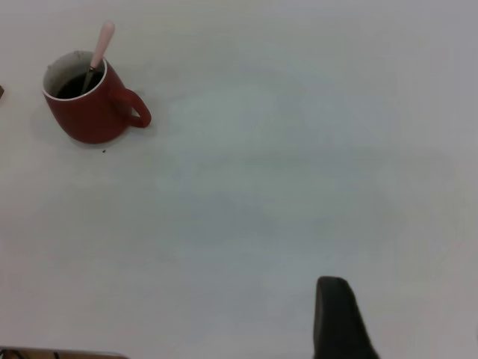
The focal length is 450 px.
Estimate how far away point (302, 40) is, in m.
0.656
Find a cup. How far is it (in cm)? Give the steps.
Position in the image: (97, 116)
Opposite edges: (62, 128), (118, 77)
Apparent size = √((118 − 62)² + (128 − 77)²) = 76 px
Physical size ≈ 9.6 cm
Distance from the camera = focal length × physical size / apparent size = 450 × 9.6 / 76 = 56.8 cm
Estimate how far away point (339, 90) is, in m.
0.605
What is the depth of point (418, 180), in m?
0.531
